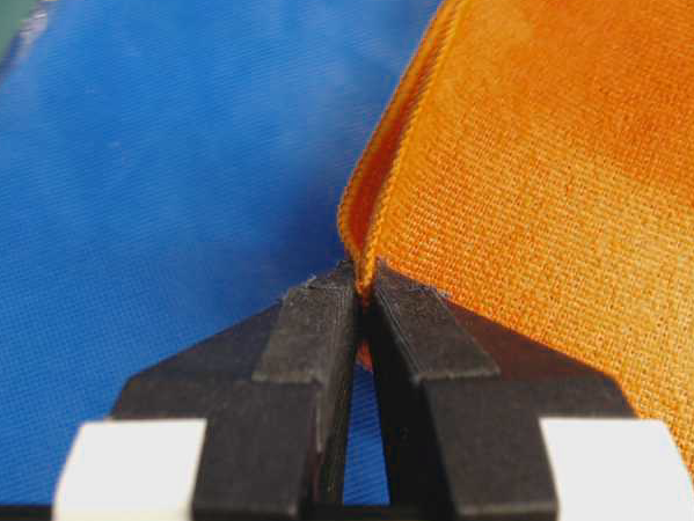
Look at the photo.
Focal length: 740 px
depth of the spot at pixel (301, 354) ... 9.0 centimetres
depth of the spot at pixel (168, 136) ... 19.9 centimetres
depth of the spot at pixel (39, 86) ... 20.8 centimetres
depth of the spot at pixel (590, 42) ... 19.2 centimetres
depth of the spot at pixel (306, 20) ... 20.9 centimetres
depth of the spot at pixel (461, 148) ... 18.5 centimetres
